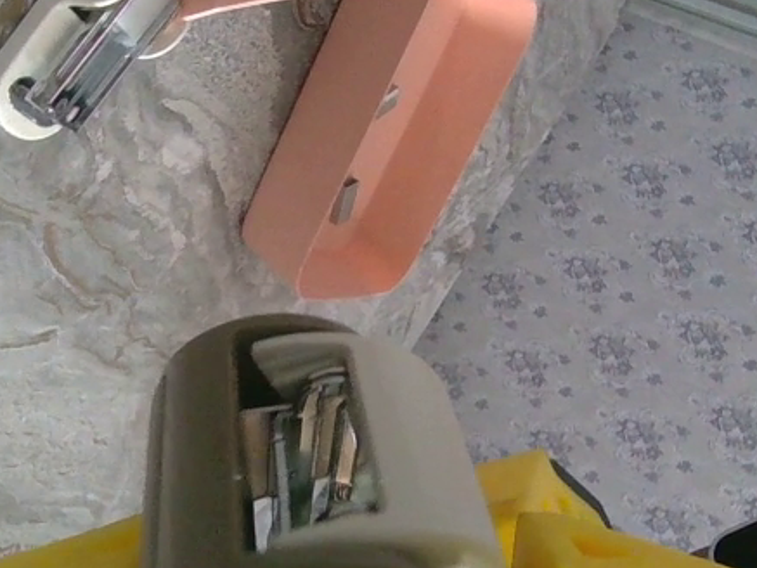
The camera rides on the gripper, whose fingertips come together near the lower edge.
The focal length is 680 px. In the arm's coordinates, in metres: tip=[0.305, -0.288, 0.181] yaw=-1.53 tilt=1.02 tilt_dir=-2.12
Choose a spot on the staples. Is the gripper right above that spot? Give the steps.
Staples: at (312, 435)
Where the gripper would land: (354, 549)
Error right in the image ≈ 0.002 m
Error up in the image ≈ 0.027 m
Image right, in the arm's axes = (cos(yaw), sin(yaw)) = (cos(-1.53), sin(-1.53)) = (0.041, -0.999)
Image up, in the arm's axes = (-sin(yaw), cos(yaw)) = (0.999, 0.041)
Move = error right * image right + error up * image up = 0.002 * (0.041, -0.999) + 0.027 * (0.999, 0.041) = (0.027, -0.001) m
Target = tip + move = (0.305, -0.288) + (0.027, -0.001) = (0.332, -0.289) m
Distance to move = sqrt(0.027^2 + (-0.001)^2) = 0.027 m
Lined up (within 0.02 m)? 0.027 >= 0.02, so no
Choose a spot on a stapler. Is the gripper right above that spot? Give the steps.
Stapler: at (155, 7)
Where the gripper would land: (354, 549)
Error right in the image ≈ 0.093 m (measured in the arm's xy plane; from this camera angle, the point appears left of the landing spot)
Error up in the image ≈ -0.013 m (measured in the arm's xy plane; from this camera angle, the point appears above the landing spot)
Image right, in the arm's axes = (cos(yaw), sin(yaw)) = (cos(-1.53), sin(-1.53)) = (0.041, -0.999)
Image up, in the arm's axes = (-sin(yaw), cos(yaw)) = (0.999, 0.041)
Move = error right * image right + error up * image up = 0.093 * (0.041, -0.999) + (-0.013) * (0.999, 0.041) = (-0.009, -0.093) m
Target = tip + move = (0.305, -0.288) + (-0.009, -0.093) = (0.296, -0.381) m
Distance to move = sqrt((-0.009)^2 + (-0.093)^2) = 0.093 m
Lined up (within 0.02 m)? 0.093 >= 0.02, so no
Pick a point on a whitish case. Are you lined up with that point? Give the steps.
Whitish case: at (432, 466)
Where the gripper would land: (354, 549)
Error right in the image ≈ 0.007 m
Error up in the image ≈ 0.025 m
Image right, in the arm's axes = (cos(yaw), sin(yaw)) = (cos(-1.53), sin(-1.53)) = (0.041, -0.999)
Image up, in the arm's axes = (-sin(yaw), cos(yaw)) = (0.999, 0.041)
Move = error right * image right + error up * image up = 0.007 * (0.041, -0.999) + 0.025 * (0.999, 0.041) = (0.025, -0.006) m
Target = tip + move = (0.305, -0.288) + (0.025, -0.006) = (0.330, -0.294) m
Distance to move = sqrt(0.025^2 + (-0.006)^2) = 0.026 m
Lined up (within 0.02 m)? 0.026 >= 0.02, so no
